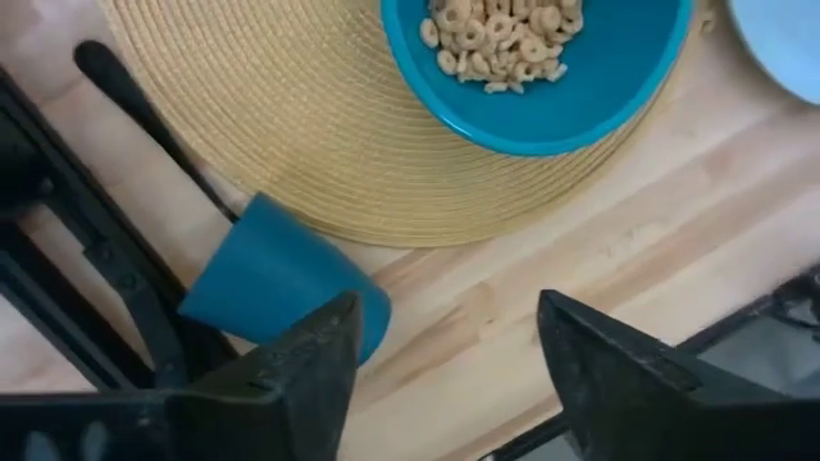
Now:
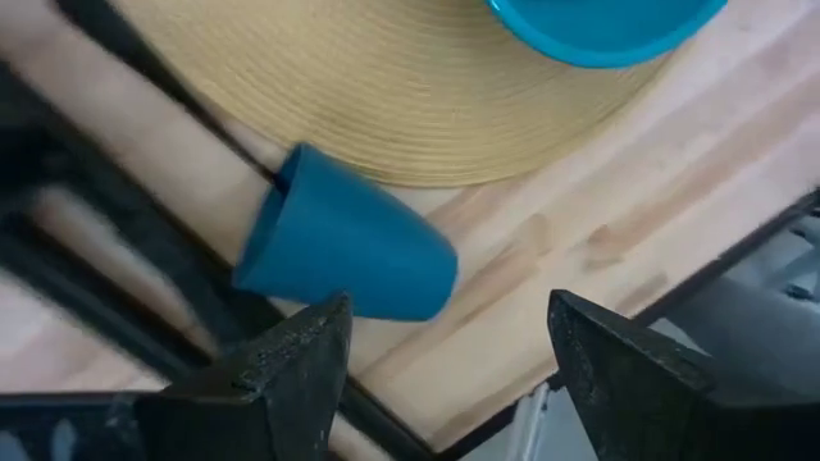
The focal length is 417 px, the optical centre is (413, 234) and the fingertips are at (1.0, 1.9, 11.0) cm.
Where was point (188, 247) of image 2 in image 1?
[150, 274]
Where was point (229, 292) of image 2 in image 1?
[177, 318]
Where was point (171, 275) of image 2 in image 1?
[123, 296]
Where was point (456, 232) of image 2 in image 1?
[402, 291]
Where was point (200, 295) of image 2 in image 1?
[146, 316]
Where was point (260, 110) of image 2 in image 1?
[233, 161]
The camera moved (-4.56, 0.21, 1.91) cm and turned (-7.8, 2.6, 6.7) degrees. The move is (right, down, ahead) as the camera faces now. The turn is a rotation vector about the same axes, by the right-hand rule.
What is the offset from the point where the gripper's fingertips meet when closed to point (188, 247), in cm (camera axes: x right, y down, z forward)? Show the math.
In image 1: (150, 274)
Lens distortion: small
Corrected for the turn = (150, 274) rotated by (7.8, -2.6, -6.7) degrees = (129, 250)
Shift in x = 129 - 188 = -59 px
Pixels from centre = 129 - 413 = -284 px
Depth = (focal length × move right - pixels from centre × move ahead) / shift = (417 × (-4.56) - (-284) × 1.91) / (-59) = (-1901.52 - (-542.44)) / (-59) = -1359.08 / (-59) = 23.0 cm
Right of the camera = (x - centre x) × depth / focal length = (188 - 413) × 23.0 / 417 = -12.4 cm
Down from the camera = (y - centre y) × depth / focal length = (247 - 234) × 23.0 / 417 = 0.7 cm
From the fingertips = (right, down, depth) - fingertips = (-12.4, 0.7, 23.0) - (1.0, 1.9, 11.0) = (-13.4, -1.2, 12.0) cm
Would the fingertips close on that exact spot? no
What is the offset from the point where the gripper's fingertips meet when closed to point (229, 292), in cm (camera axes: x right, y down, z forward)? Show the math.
In image 1: (177, 318)
Lens distortion: small
Corrected for the turn = (177, 318) rotated by (7.8, -2.6, -6.7) degrees = (165, 290)
Shift in x = 165 - 229 = -64 px
Pixels from centre = 165 - 413 = -248 px
Depth = (focal length × move right - pixels from centre × move ahead) / shift = (417 × (-4.56) - (-248) × 1.91) / (-64) = (-1901.52 - (-473.68)) / (-64) = -1427.84 / (-64) = 22.3 cm
Right of the camera = (x - centre x) × depth / focal length = (229 - 413) × 22.3 / 417 = -9.8 cm
Down from the camera = (y - centre y) × depth / focal length = (292 - 234) × 22.3 / 417 = 3.1 cm
From the fingertips = (right, down, depth) - fingertips = (-9.8, 3.1, 22.3) - (1.0, 1.9, 11.0) = (-10.8, 1.2, 11.3) cm
Would the fingertips close on that exact spot? no
